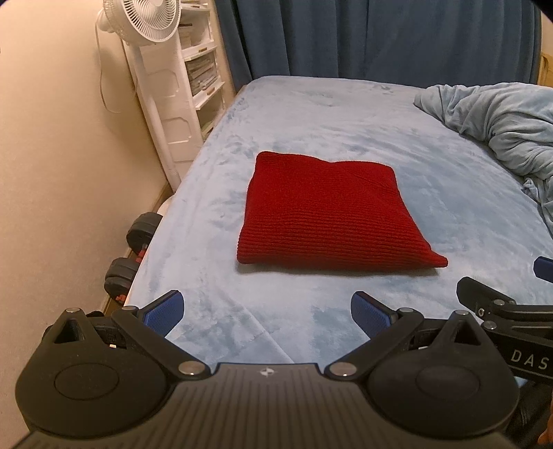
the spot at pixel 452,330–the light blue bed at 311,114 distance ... 92 centimetres
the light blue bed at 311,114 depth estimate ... 86 centimetres
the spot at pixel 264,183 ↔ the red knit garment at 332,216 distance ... 14 centimetres
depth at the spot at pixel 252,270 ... 41 centimetres
